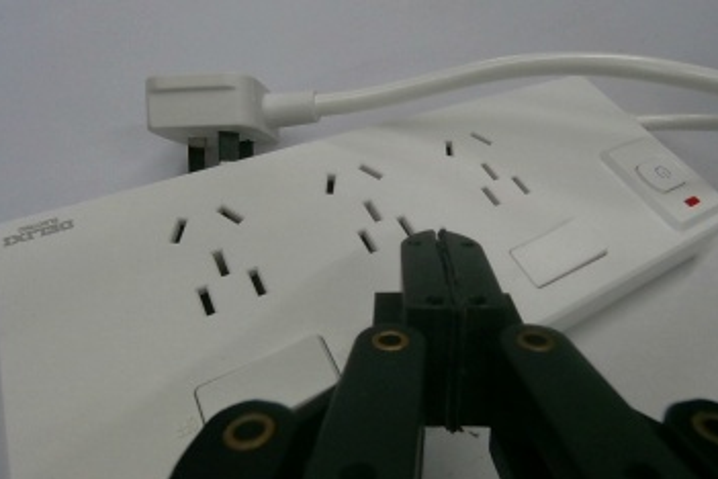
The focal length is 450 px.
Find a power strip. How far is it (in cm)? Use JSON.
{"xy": [162, 281], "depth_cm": 10.8}
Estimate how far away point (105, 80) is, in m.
0.18
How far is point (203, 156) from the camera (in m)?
0.15
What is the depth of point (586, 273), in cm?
12.8
